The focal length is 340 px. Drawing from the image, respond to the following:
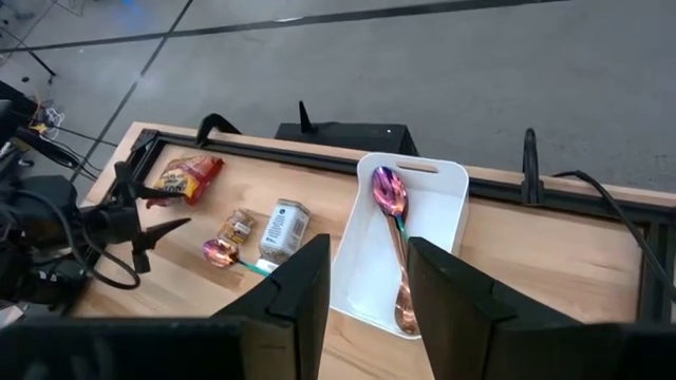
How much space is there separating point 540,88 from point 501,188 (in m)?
1.259

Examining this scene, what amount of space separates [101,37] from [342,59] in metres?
3.360

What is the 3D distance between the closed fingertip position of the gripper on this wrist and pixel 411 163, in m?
0.331

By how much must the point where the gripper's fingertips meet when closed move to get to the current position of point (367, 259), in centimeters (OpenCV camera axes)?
(2.8, 7.1, 35.4)

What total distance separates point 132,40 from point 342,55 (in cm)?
261.3

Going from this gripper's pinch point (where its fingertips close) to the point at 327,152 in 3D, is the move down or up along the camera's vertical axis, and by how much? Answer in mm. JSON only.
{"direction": "up", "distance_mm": 85}

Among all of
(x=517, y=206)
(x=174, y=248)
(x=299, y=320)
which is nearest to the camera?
(x=299, y=320)

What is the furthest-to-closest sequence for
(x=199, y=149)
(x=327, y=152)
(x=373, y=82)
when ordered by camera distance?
(x=373, y=82) → (x=199, y=149) → (x=327, y=152)

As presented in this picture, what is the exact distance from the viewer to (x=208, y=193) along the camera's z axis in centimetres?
65.6

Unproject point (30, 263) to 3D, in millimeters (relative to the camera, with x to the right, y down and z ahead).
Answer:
(-560, 129, 618)

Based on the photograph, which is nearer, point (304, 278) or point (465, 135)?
point (304, 278)

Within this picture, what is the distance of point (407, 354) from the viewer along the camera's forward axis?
398 millimetres

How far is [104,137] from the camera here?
2769mm

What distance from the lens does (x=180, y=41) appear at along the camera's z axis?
116.83 inches

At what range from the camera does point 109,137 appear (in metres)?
2.739

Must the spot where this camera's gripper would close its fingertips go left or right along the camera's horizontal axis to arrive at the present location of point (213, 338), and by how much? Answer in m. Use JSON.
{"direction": "left", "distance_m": 0.023}

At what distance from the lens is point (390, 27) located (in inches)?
77.05

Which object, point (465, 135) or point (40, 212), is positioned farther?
point (465, 135)

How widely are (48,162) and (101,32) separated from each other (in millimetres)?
1826

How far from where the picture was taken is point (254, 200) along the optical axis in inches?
23.65

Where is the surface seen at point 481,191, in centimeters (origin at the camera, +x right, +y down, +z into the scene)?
(18.1, -0.1, 43.4)

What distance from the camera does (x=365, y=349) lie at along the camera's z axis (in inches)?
16.50

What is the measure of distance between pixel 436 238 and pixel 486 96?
1.286 meters

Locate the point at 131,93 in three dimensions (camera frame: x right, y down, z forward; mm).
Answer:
(-1766, -847, 2908)

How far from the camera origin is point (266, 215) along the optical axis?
573 millimetres

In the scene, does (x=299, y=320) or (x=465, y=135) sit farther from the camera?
(x=465, y=135)

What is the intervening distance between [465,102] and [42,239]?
152.0 cm
